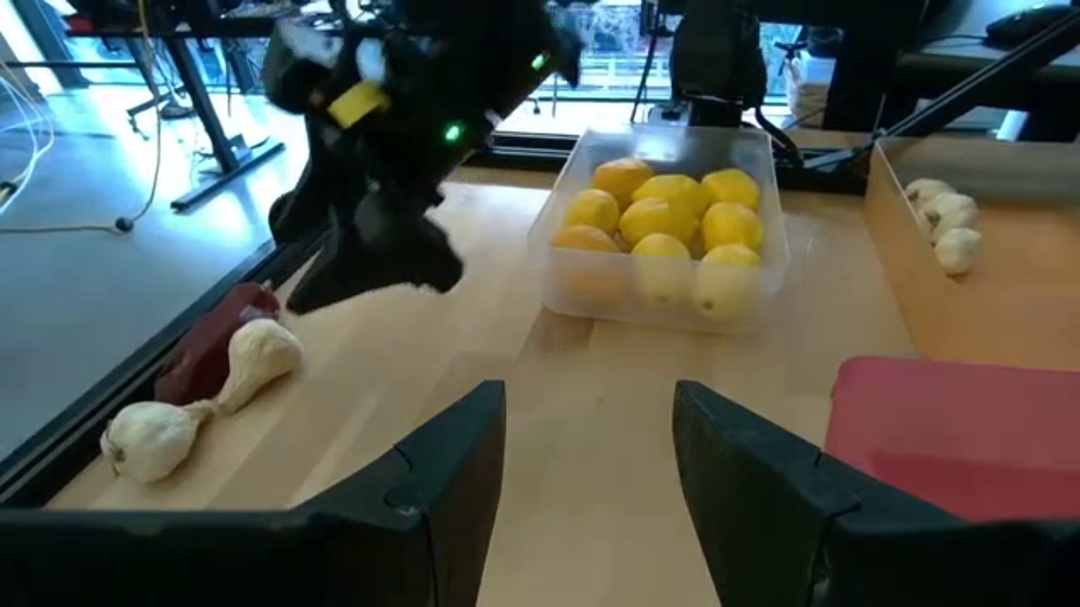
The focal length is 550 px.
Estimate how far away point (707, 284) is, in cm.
39.0
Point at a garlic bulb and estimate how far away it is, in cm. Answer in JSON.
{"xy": [264, 346], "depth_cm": 37.5}
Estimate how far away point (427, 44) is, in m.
0.274
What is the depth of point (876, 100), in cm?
80.0
